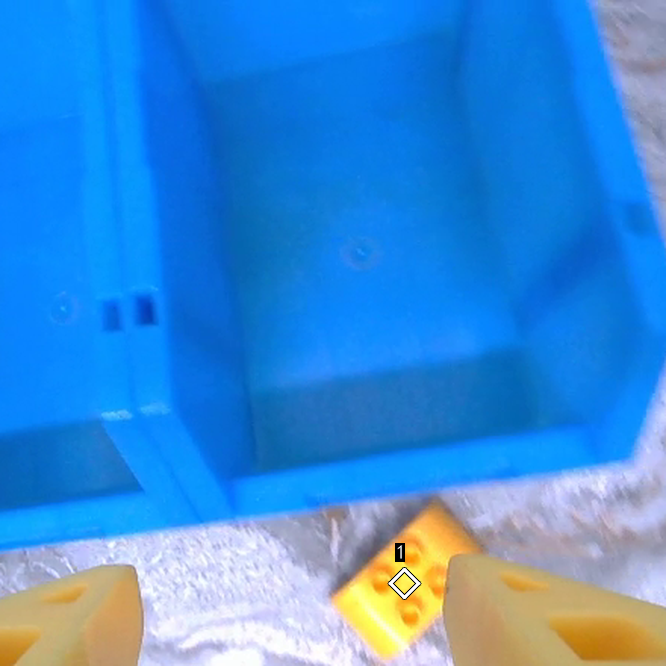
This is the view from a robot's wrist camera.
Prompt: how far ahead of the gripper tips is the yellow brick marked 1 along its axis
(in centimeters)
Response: 10.8cm

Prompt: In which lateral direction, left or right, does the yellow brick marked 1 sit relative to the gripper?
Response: Right

